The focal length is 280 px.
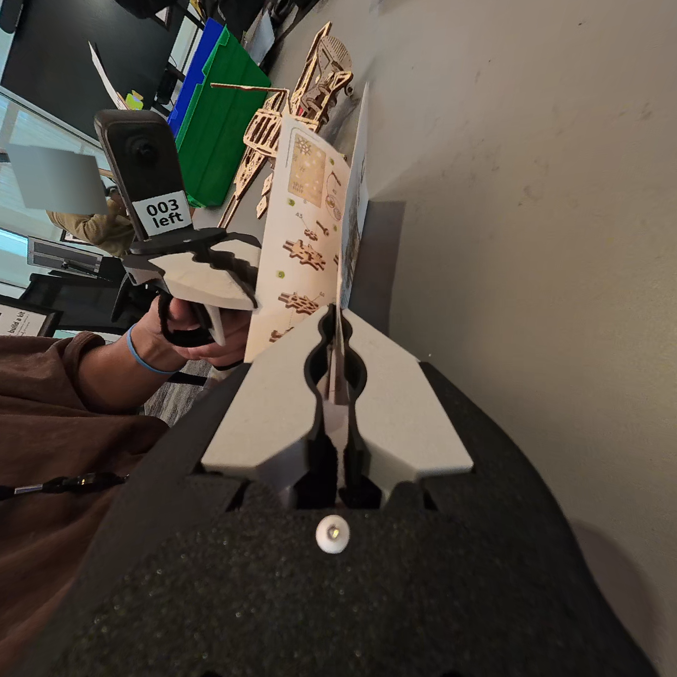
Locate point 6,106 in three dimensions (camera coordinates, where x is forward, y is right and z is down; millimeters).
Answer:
(3302, -3863, -2699)

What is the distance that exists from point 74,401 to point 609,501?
469mm

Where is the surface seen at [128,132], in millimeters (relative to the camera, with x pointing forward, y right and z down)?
(188, -139, -136)

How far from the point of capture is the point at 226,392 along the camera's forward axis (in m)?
0.08

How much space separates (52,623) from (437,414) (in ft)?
0.27

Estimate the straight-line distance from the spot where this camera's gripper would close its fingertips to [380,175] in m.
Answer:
0.14

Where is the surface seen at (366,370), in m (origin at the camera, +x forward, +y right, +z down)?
(0.093, 0.009, 0.010)

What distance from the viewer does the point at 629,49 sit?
0.12 m

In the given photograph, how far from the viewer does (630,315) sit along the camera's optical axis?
101 mm

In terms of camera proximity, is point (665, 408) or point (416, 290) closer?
point (665, 408)

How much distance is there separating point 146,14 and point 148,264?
68.35 inches

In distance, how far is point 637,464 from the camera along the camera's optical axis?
0.09 m

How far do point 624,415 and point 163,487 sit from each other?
0.454 ft

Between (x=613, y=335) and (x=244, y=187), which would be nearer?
(x=613, y=335)

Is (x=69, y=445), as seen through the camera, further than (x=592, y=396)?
Yes

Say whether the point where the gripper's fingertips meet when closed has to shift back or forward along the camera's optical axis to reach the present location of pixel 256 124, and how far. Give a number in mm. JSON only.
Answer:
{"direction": "forward", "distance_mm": 157}

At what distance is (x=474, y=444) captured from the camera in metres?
0.07

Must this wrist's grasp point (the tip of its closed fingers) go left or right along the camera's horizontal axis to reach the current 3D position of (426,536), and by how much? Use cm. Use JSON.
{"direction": "right", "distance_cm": 1.6}

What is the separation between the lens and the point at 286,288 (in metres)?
0.15

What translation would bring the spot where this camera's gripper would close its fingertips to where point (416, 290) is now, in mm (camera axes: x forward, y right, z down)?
(21, 49, -14)

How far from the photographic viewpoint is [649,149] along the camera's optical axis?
110 millimetres

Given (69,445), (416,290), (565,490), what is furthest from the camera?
(69,445)

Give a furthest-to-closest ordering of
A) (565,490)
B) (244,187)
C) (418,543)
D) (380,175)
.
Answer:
(244,187), (380,175), (565,490), (418,543)

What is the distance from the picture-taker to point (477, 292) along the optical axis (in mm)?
145

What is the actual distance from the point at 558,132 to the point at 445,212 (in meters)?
0.06

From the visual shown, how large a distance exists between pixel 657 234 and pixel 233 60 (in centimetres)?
70.1

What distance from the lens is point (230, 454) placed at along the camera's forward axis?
6.7 cm
